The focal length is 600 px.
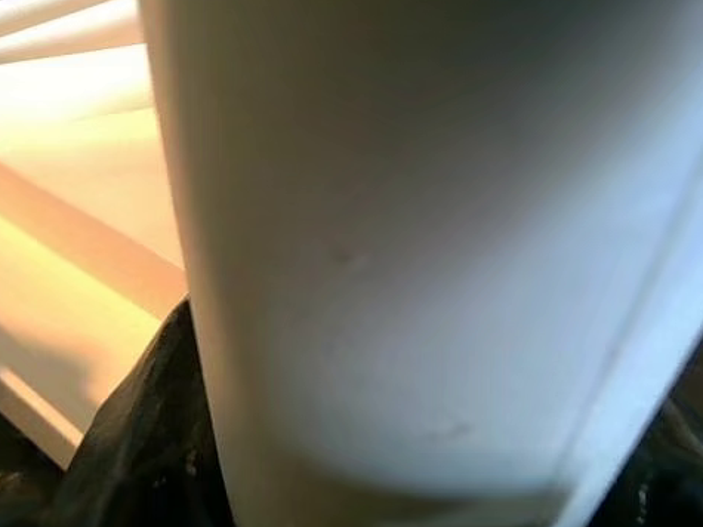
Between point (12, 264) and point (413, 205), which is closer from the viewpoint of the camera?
point (413, 205)

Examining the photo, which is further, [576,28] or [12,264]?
[12,264]

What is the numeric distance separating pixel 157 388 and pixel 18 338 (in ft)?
0.447

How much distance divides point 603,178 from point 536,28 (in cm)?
1.4

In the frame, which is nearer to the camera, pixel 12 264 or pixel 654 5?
pixel 654 5

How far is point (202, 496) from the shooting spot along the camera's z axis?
0.062m

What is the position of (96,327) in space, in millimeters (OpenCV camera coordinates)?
(-79, 20, 184)

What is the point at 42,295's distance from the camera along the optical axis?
0.643 feet

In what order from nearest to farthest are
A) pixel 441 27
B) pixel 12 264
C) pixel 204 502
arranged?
pixel 441 27
pixel 204 502
pixel 12 264

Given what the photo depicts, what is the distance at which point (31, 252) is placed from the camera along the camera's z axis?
21.6 centimetres

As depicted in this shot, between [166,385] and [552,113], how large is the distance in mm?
48

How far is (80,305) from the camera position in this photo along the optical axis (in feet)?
0.634

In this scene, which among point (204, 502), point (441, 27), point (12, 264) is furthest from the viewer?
point (12, 264)

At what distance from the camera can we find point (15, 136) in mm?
277

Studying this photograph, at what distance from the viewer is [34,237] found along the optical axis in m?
0.220

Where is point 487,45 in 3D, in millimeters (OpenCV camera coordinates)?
(10, -16, 42)

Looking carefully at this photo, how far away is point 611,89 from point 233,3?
1.17 inches

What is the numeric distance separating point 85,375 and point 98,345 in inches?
0.51

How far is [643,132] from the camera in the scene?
4.7cm

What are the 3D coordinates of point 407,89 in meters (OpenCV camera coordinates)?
(0.004, -0.013, 0.044)

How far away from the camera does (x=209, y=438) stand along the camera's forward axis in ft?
0.207

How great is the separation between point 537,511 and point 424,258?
0.092 feet

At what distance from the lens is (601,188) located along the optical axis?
4.9 centimetres
